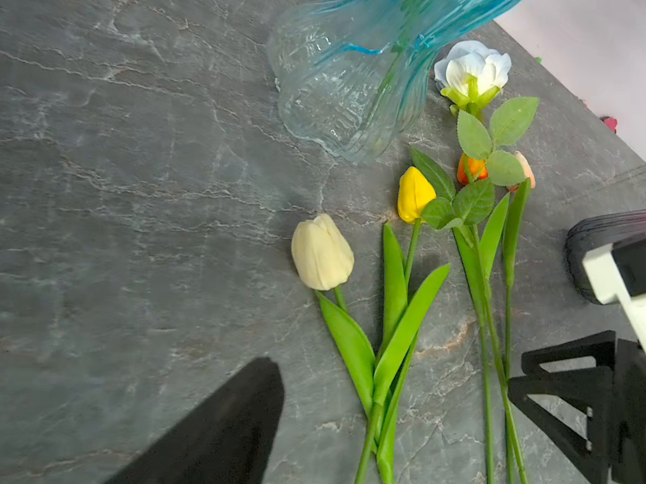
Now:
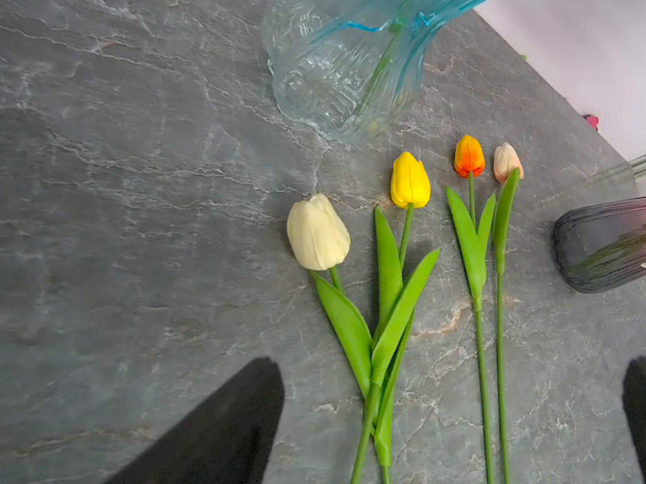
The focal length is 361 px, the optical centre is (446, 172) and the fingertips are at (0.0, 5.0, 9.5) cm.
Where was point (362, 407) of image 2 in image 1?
[365, 425]
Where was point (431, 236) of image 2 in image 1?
[439, 250]
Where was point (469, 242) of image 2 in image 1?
[470, 260]
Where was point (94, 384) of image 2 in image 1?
[104, 406]
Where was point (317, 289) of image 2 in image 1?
[321, 307]
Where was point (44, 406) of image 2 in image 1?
[57, 427]
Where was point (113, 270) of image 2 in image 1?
[123, 293]
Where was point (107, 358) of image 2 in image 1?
[116, 380]
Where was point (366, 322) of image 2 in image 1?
[369, 341]
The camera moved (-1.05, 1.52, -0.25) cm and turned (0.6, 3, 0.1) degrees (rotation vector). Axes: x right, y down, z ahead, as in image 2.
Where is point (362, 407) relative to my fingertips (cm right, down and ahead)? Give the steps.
Same point in image 1: (365, 425)
Lens distortion: small
With the camera's turn undone = (365, 425) rotated by (-0.6, -3, -0.1) degrees = (345, 434)
Parallax in y = 434 - 407 = 27 px
Pixels from centre = 434 - 172 = 262 px
Depth = (focal length · move down - pixels from centre · move ahead) / parallax = (361 · 1.52 - 262 · (-0.25)) / 27 = (548.72 - (-65.5)) / 27 = 614.22 / 27 = 22.7 cm
Right of the camera ≈ -5.3 cm
Down from the camera ≈ 13.9 cm
Offset = (right, down, depth) - fingertips = (-5.3, 13.9, 22.7) - (0.0, 5.0, 9.5) = (-5.3, 8.9, 13.2) cm
Would closing now pinch that exact spot? no
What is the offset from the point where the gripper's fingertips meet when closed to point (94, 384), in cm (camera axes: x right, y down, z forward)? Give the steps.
Same point in image 1: (104, 406)
Lens distortion: small
With the camera's turn undone = (104, 406) rotated by (-0.6, -3, -0.1) degrees = (64, 425)
Parallax in y = 425 - 384 = 41 px
Pixels from centre = 425 - 172 = 253 px
Depth = (focal length · move down - pixels from centre · move ahead) / parallax = (361 · 1.52 - 253 · (-0.25)) / 41 = (548.72 - (-63.25)) / 41 = 611.97 / 41 = 14.9 cm
Right of the camera ≈ -14.6 cm
Down from the camera ≈ 8.2 cm
Offset = (right, down, depth) - fingertips = (-14.6, 8.2, 14.9) - (0.0, 5.0, 9.5) = (-14.6, 3.2, 5.4) cm
Would closing now pinch that exact spot? no
